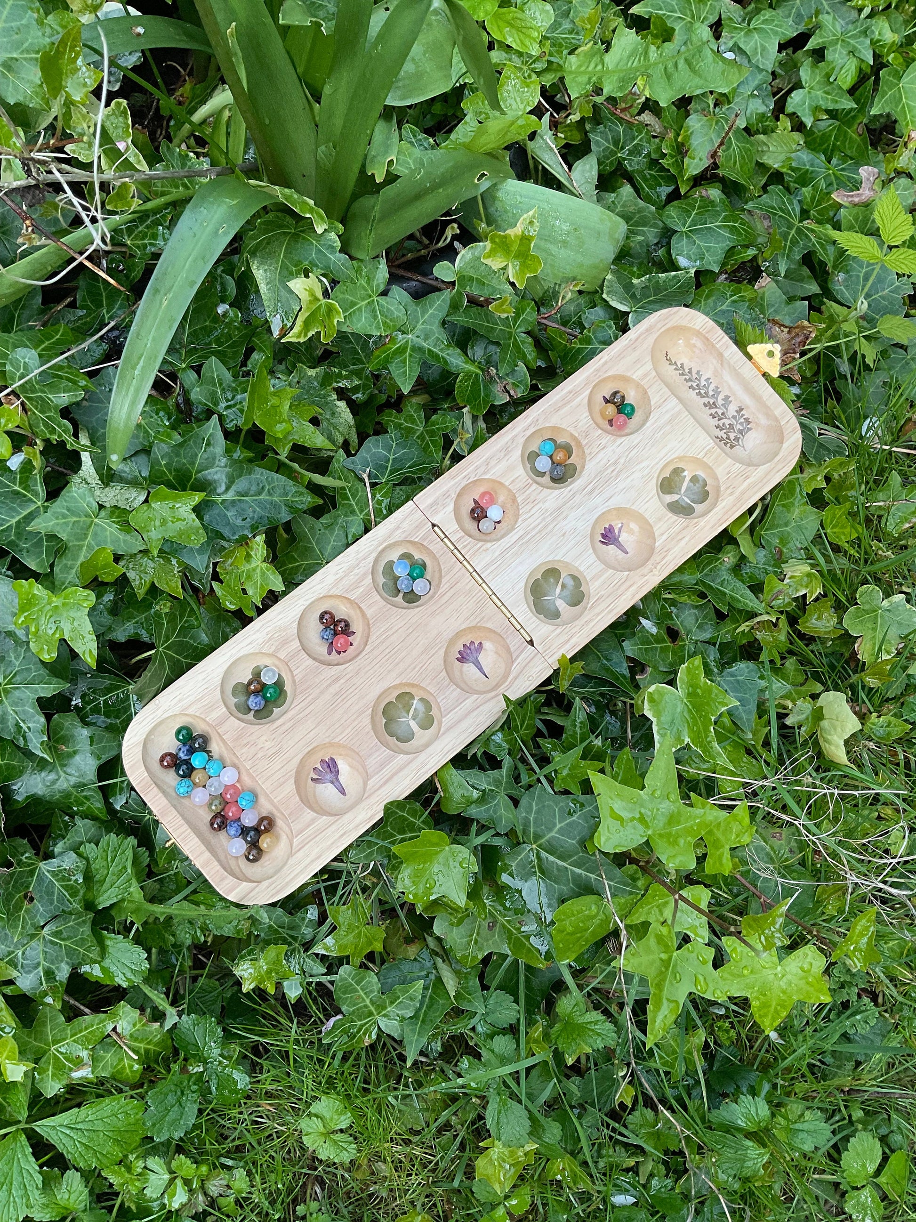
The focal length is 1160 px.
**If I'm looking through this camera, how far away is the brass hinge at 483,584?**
Roughly 0.706 meters.

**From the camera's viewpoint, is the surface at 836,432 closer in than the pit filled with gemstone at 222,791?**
no

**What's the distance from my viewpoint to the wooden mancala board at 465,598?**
0.704 meters, roughly.

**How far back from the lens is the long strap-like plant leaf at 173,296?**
The camera is 0.611 meters from the long strap-like plant leaf at 173,296.

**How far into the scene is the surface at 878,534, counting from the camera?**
It's 0.803 meters away.

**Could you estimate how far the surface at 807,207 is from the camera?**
Close to 0.793 meters.

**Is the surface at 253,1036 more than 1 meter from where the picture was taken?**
no

